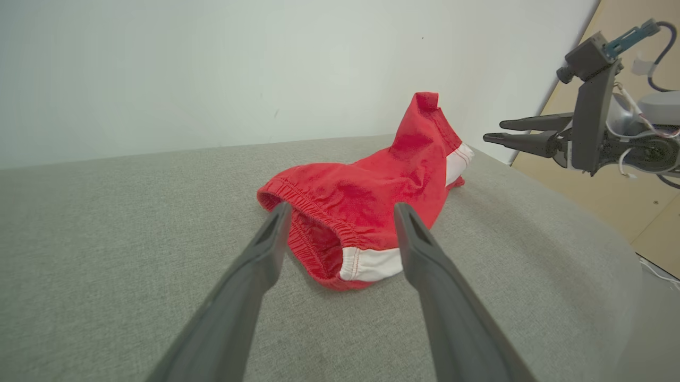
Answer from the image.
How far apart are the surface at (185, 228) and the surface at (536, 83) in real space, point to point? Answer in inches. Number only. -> 52.9
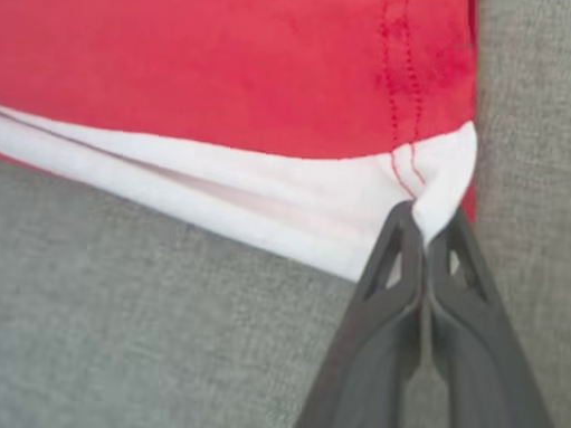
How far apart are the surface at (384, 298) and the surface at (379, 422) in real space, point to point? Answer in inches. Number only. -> 0.7
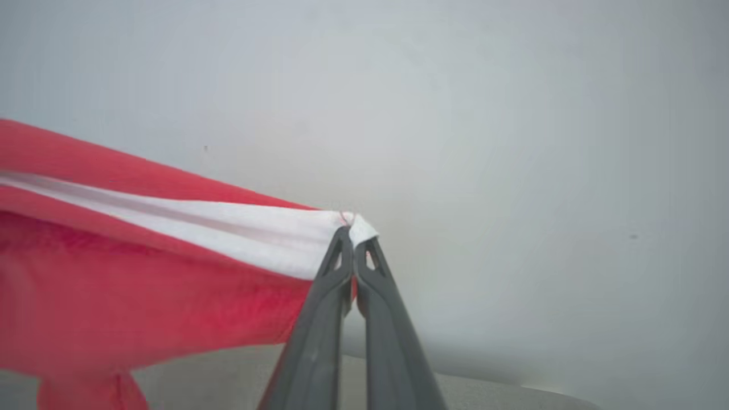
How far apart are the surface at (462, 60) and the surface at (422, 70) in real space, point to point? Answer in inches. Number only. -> 1.7
